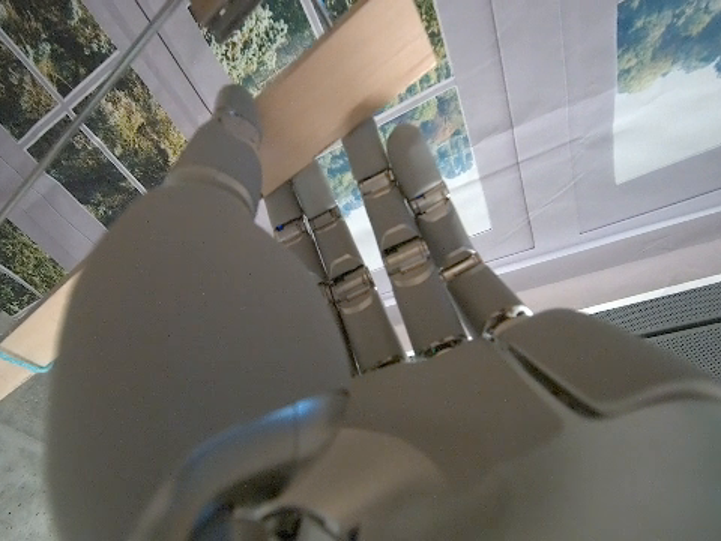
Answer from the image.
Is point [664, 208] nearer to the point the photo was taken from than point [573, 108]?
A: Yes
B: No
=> B
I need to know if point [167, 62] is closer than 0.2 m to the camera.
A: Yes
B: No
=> B
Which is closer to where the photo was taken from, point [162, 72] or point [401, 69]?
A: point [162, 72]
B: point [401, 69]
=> B
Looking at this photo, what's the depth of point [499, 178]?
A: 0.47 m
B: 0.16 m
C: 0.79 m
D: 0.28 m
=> A
